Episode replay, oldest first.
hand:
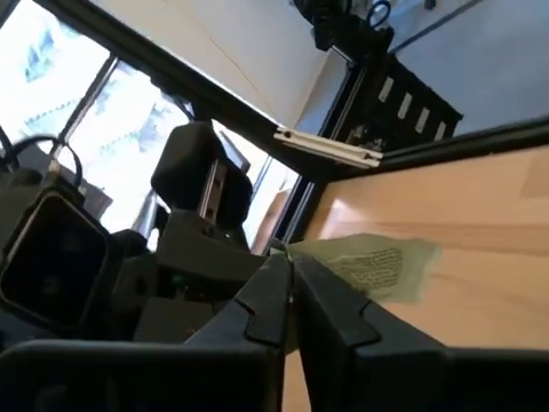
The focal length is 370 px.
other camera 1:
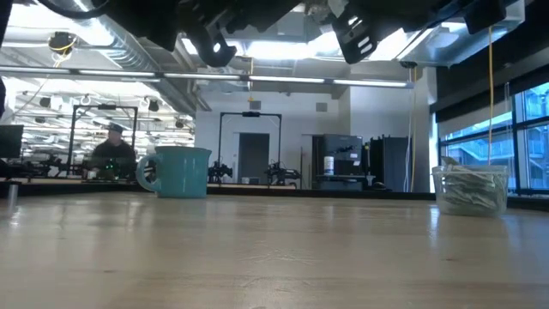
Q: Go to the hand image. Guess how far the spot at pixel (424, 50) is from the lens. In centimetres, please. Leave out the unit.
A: 213.5
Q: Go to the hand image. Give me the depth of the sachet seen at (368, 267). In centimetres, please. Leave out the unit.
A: 11.6
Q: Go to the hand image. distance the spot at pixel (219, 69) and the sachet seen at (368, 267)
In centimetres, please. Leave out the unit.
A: 297.9
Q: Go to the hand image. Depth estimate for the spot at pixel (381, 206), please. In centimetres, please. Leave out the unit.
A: 45.1
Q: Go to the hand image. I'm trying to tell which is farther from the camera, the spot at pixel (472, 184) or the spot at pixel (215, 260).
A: spot at pixel (472, 184)
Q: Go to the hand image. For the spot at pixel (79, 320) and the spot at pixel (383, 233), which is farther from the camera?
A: spot at pixel (383, 233)
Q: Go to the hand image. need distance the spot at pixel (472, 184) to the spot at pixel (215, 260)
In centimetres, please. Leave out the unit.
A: 28.7
